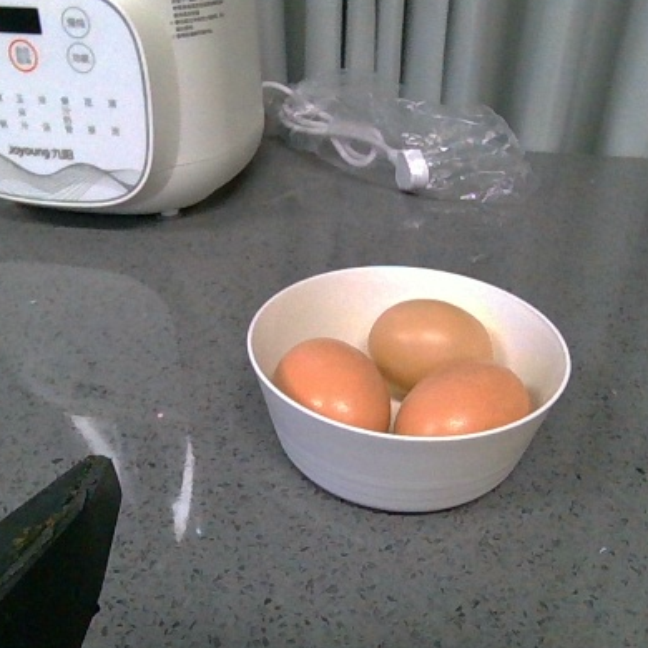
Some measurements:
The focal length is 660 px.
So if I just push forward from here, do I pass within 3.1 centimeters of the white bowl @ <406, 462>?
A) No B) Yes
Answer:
A
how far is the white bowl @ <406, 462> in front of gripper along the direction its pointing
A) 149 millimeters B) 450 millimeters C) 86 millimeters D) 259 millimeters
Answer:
C
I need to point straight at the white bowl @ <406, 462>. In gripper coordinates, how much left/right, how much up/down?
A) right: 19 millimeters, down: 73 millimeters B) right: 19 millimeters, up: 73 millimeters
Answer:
A
